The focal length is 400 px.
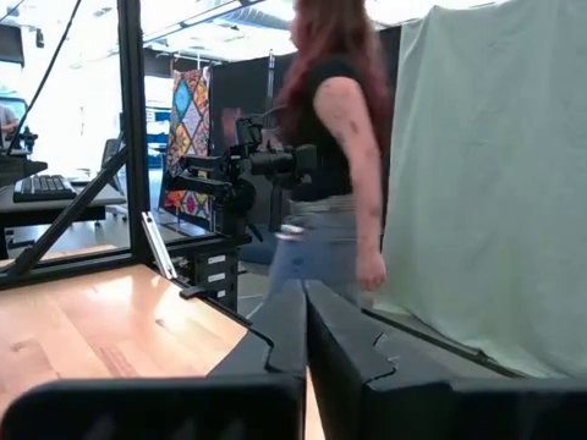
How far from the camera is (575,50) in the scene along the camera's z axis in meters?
1.580

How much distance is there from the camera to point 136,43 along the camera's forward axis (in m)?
0.715

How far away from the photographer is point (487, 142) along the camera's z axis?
183.1 cm

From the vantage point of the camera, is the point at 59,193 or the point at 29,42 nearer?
the point at 59,193

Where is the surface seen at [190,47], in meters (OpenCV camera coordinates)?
(-1.109, -1.851, 4.167)

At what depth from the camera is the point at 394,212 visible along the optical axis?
2.200 m

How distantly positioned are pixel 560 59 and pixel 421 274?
111.4cm

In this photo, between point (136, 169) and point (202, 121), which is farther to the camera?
point (202, 121)

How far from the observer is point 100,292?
0.635m

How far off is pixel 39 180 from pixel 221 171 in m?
0.688

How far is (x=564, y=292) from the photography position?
1.663 m

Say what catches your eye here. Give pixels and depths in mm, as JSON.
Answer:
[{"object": "pale curtain", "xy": [508, 159], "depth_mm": 1775}]

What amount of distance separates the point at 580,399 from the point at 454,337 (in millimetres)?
2205

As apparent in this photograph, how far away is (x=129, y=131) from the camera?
74.1cm

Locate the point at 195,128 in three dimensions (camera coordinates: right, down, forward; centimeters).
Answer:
(-91.6, -84.4, 362.1)

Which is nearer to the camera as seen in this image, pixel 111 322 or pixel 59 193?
pixel 111 322

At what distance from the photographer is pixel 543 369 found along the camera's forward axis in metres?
1.721

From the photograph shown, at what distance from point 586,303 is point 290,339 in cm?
194.3
